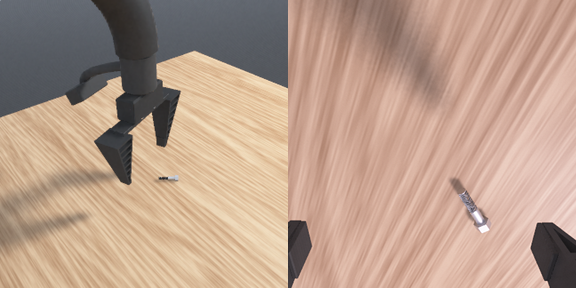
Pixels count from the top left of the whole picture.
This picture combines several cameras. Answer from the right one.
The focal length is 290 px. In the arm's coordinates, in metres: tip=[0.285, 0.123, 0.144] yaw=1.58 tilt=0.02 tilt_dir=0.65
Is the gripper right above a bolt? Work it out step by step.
Bolt: at (480, 219)
Going straight down, the gripper lands at: (420, 172)
Error right in the image ~ 0.039 m
Error up in the image ~ -0.031 m
Image right, in the arm's axes = (cos(yaw), sin(yaw)) = (cos(1.58), sin(1.58)) = (-0.009, 1.000)
Image up, in the arm's axes = (-sin(yaw), cos(yaw)) = (-1.000, -0.009)
Move = error right * image right + error up * image up = 0.039 * (-0.009, 1.000) + (-0.031) * (-1.000, -0.009) = (0.031, 0.039) m
Target = tip + move = (0.285, 0.123) + (0.031, 0.039) = (0.316, 0.162) m
Length of the move = sqrt(0.031**2 + 0.039**2) = 0.050 m
Lined up (within 0.02 m)? 0.050 >= 0.02, so no
